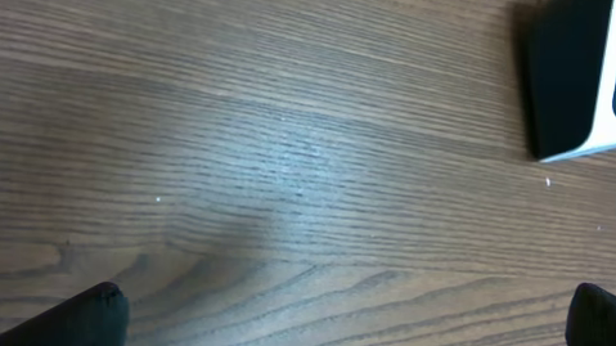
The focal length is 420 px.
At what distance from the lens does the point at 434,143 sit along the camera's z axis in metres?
0.276

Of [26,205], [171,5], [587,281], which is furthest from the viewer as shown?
[587,281]

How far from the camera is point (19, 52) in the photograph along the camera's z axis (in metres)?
0.211

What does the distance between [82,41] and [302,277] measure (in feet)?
0.564

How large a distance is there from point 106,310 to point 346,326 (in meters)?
0.187

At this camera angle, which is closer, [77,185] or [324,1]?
[77,185]

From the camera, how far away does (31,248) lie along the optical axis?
21.0cm

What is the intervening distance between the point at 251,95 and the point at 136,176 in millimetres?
75

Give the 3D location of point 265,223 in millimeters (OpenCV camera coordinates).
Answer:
(-24, 28, 242)

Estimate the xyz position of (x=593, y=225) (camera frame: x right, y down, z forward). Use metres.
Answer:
(0.228, 0.042, 0.316)

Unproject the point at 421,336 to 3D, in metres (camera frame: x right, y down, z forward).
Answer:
(0.074, 0.106, 0.269)

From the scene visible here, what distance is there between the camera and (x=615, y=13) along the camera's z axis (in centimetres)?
21.6

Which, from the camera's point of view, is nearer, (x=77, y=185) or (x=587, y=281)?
(x=77, y=185)

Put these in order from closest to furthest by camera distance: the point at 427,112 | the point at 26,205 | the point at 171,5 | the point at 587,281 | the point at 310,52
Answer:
the point at 26,205 → the point at 171,5 → the point at 310,52 → the point at 427,112 → the point at 587,281

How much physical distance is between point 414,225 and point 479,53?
133 millimetres

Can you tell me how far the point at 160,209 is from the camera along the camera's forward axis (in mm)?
227

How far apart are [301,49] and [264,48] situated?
0.023 meters

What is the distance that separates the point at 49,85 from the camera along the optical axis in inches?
8.42

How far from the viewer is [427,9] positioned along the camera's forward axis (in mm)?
278

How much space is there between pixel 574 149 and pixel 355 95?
0.481 ft

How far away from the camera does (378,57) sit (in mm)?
266

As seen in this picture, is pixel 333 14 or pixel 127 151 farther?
pixel 333 14

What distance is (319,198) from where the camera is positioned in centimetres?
25.2
